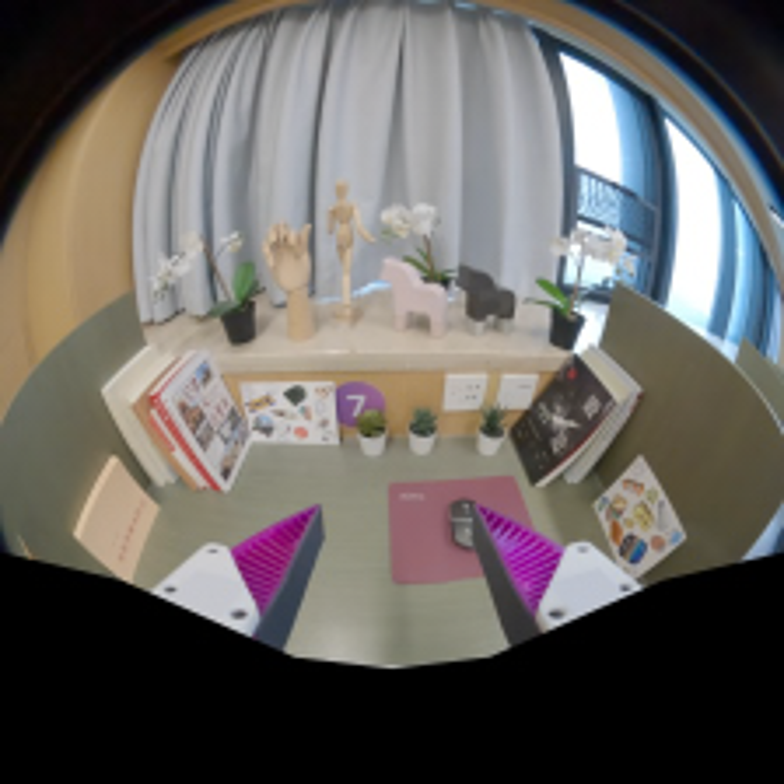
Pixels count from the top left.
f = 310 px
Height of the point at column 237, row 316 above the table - 28.3cm
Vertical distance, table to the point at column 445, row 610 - 0.0cm
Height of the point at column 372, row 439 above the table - 5.6cm
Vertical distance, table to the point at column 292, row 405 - 9.8cm
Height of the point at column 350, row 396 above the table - 11.4cm
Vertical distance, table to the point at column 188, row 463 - 7.9cm
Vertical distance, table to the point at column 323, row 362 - 19.4cm
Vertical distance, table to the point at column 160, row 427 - 17.1cm
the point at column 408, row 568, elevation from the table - 0.0cm
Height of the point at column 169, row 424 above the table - 18.2cm
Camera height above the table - 48.0cm
